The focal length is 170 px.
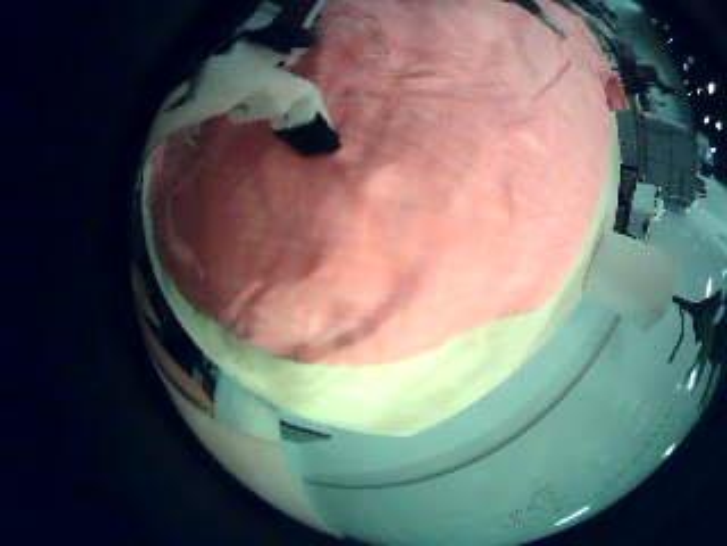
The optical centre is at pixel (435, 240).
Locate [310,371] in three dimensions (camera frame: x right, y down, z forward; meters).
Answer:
(-0.105, 0.109, 0.096)

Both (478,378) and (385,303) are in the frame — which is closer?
(385,303)

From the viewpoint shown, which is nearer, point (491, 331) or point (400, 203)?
point (400, 203)

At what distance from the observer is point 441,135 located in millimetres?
87

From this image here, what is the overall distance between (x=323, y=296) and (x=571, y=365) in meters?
0.959

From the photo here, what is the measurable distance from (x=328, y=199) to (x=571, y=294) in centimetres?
42.6

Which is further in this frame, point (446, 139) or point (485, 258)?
point (485, 258)

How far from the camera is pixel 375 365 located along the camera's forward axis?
0.122 metres

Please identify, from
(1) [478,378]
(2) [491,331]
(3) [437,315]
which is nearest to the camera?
(3) [437,315]

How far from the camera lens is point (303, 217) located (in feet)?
0.233

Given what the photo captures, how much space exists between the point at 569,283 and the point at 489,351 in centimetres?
19.5

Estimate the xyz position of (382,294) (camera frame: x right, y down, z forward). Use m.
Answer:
(-0.035, 0.035, 0.104)

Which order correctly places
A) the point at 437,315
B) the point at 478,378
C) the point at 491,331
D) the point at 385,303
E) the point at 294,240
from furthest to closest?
the point at 478,378 > the point at 491,331 > the point at 437,315 > the point at 385,303 > the point at 294,240

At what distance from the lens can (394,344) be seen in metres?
0.123

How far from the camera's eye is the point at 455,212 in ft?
0.355

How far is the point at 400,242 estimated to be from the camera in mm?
99

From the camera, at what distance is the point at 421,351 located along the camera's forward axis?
139mm

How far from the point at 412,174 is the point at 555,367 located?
93.8 centimetres

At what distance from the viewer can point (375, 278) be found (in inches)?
3.90

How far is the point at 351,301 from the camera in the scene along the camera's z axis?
9.6 centimetres

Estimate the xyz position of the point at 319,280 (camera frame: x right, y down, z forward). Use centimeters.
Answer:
(-6.7, 2.3, 8.4)

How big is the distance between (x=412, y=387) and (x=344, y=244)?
18.5cm

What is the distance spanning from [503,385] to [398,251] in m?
0.863
